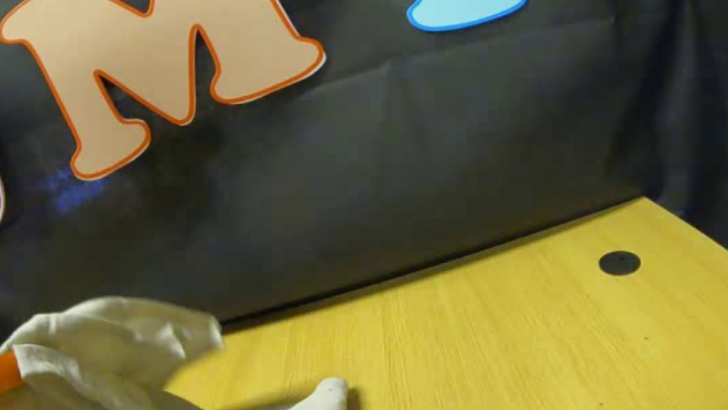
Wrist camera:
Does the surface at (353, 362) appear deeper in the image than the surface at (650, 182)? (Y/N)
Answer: N
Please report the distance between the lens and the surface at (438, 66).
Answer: 566 mm
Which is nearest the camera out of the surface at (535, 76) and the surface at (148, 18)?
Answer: the surface at (148, 18)
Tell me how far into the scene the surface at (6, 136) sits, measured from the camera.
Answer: 471 mm
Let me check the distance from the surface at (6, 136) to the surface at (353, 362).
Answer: 618 mm
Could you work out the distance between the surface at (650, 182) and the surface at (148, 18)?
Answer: 826 mm
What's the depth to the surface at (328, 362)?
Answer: 504 mm
